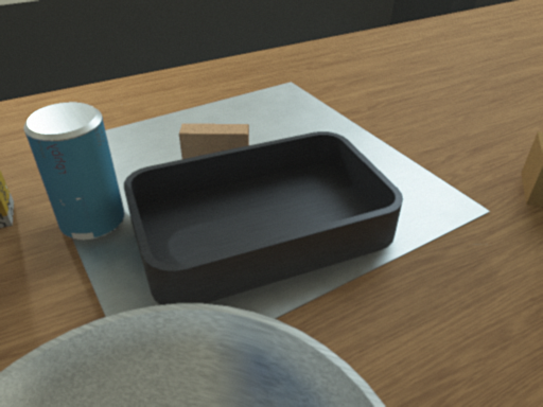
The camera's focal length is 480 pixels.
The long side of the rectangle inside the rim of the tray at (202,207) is 23.6 cm.
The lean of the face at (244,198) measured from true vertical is 90 deg.
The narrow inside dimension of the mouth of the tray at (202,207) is 14.4 cm.
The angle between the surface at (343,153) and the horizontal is 90 deg.
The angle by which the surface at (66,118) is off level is 0 deg.
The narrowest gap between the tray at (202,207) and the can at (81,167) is 0.7 cm.
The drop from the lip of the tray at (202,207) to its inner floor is 4.1 cm.
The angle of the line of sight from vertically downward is 52 deg.
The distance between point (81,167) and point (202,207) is 13.2 cm.
